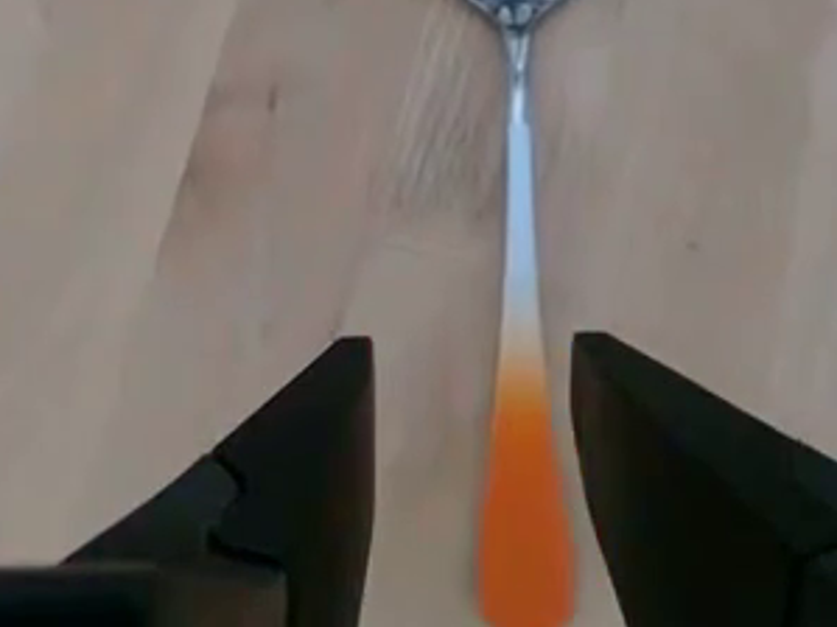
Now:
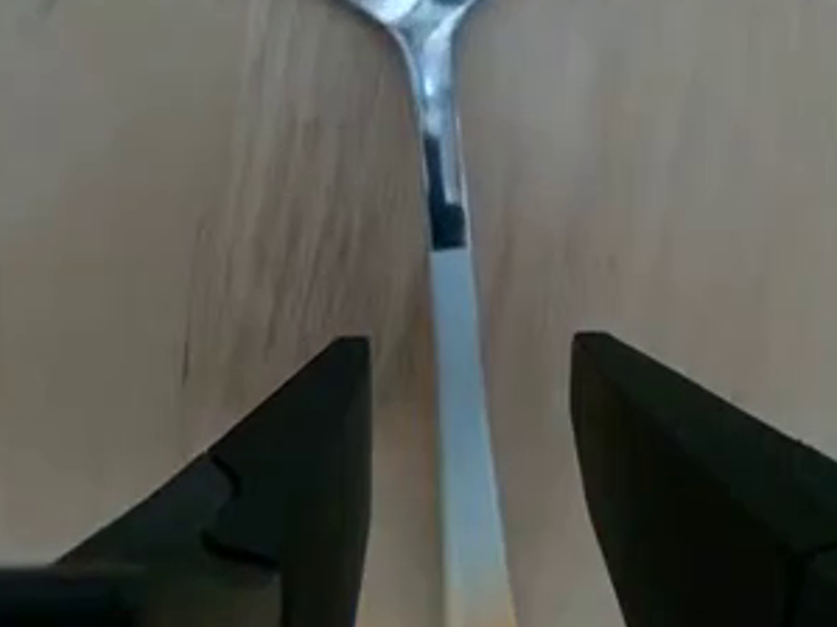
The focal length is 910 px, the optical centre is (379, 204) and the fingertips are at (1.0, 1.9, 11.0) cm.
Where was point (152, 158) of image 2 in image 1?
[368, 80]
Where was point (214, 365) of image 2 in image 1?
[387, 192]
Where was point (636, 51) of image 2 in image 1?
[638, 51]
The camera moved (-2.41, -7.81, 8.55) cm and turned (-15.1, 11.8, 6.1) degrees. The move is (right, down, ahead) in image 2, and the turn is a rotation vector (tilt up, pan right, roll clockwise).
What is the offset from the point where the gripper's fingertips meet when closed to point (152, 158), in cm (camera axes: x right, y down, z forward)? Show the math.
Same point in image 1: (368, 80)
Lens distortion: small
With the camera's turn undone = (368, 80) rotated by (15.1, -11.8, -6.1) degrees = (140, -174)
Shift in y = -174 − 158 = -332 px
Pixels from centre = -174 − 204 = -378 px
Depth = (focal length × move down − pixels from centre × move ahead) / shift = (910 × (-7.81) − (-378) × 8.55) / (-332) = (-7107.1 − (-3231.9)) / (-332) = -3875.2 / (-332) = 11.7 cm
Right of the camera = (x − centre x) × depth / focal length = (152 − 379) × 11.7 / 910 = -2.9 cm
Down from the camera = (y − centre y) × depth / focal length = (158 − 204) × 11.7 / 910 = -0.6 cm
Offset = (right, down, depth) − fingertips = (-2.9, -0.6, 11.7) − (1.0, 1.9, 11.0) = (-3.9, -2.5, 0.7) cm
Between the fingers? no
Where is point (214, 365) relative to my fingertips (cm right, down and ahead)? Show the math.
Same point in image 1: (387, 192)
Lens distortion: small
With the camera's turn undone = (387, 192) rotated by (15.1, -11.8, -6.1) degrees = (178, -48)
Shift in y = -48 − 365 = -413 px
Pixels from centre = -48 − 204 = -252 px
Depth = (focal length × move down − pixels from centre × move ahead) / shift = (910 × (-7.81) − (-252) × 8.55) / (-413) = (-7107.1 − (-2154.6)) / (-413) = -4952.5 / (-413) = 12.0 cm
Right of the camera = (x − centre x) × depth / focal length = (214 − 379) × 12.0 / 910 = -2.2 cm
Down from the camera = (y − centre y) × depth / focal length = (365 − 204) × 12.0 / 910 = 2.1 cm
Offset = (right, down, depth) − fingertips = (-2.2, 2.1, 12.0) − (1.0, 1.9, 11.0) = (-3.2, 0.2, 1.0) cm
Between the fingers? maybe
